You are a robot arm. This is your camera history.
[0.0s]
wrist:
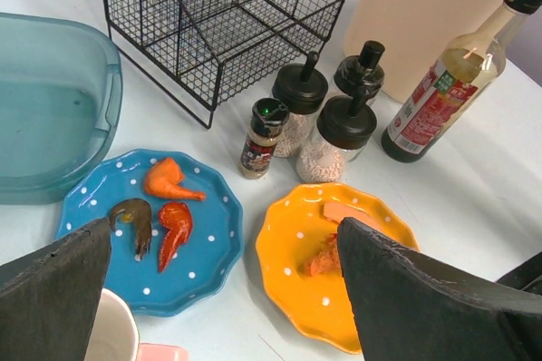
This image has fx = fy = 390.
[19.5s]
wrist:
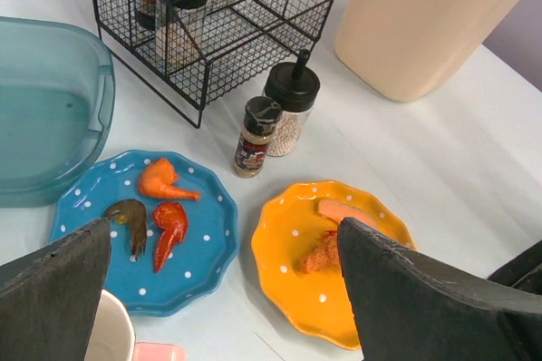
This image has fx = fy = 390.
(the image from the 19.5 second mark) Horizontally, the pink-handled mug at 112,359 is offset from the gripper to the left.
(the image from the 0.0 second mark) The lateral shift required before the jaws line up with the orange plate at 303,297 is 0.08 m to the right.
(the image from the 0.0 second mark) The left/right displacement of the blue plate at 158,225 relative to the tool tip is 0.08 m to the left.
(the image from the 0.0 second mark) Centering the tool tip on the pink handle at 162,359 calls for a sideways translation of 0.05 m to the left.
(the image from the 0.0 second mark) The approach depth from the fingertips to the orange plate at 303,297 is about 0.09 m.
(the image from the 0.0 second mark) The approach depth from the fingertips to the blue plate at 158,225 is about 0.16 m.
